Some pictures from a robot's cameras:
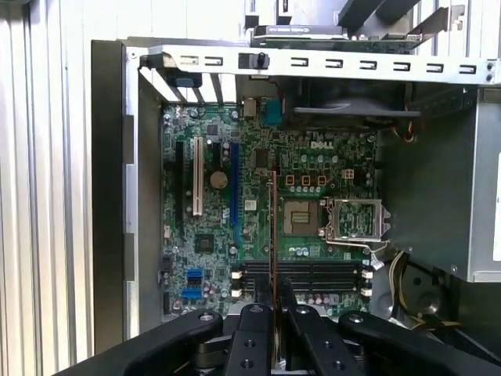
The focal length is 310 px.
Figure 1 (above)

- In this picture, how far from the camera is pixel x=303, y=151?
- About 14.0 in from the camera.
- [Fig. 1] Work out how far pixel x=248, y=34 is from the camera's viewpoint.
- Approximately 13.9 in.
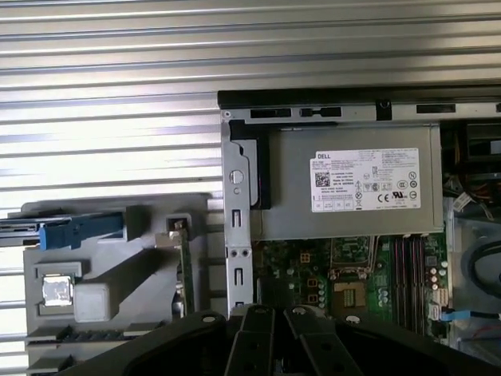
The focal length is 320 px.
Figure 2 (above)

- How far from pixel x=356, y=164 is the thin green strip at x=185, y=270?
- Around 7.2 in, point to point.
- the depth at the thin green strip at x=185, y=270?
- Depth: 11.7 in.
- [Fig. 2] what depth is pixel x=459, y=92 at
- Depth: 8.3 in.
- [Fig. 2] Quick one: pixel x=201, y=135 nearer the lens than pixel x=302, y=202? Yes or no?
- No.
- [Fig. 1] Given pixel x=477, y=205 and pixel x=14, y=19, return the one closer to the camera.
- Should be pixel x=477, y=205.
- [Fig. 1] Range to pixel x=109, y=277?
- About 7.9 in.
